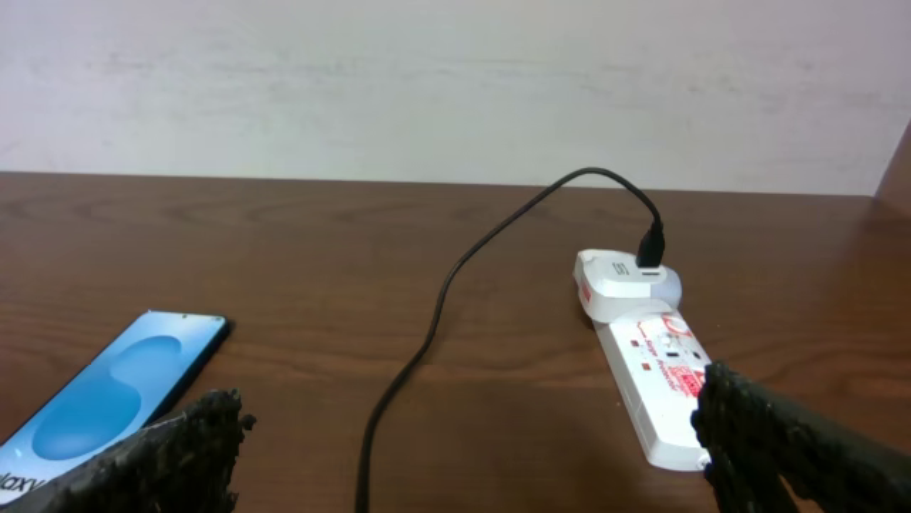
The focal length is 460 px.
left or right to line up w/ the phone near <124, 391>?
Left!
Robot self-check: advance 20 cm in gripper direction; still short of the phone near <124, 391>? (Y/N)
N.
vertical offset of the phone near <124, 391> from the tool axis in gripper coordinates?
Down by 13.2 cm.
